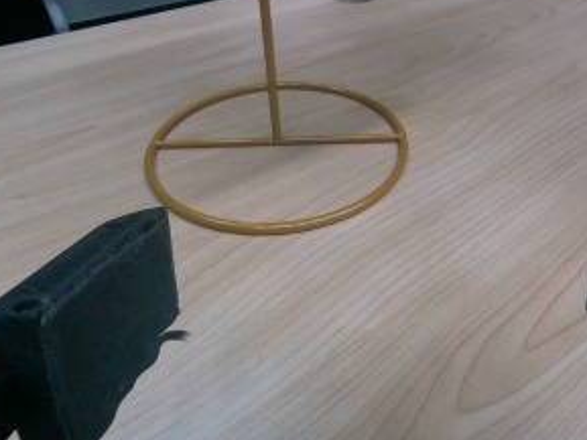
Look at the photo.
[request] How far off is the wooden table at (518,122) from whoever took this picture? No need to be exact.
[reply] 28 cm
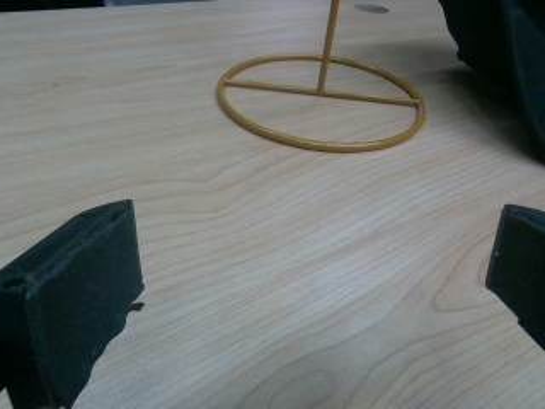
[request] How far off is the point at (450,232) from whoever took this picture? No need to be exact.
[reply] 18 cm
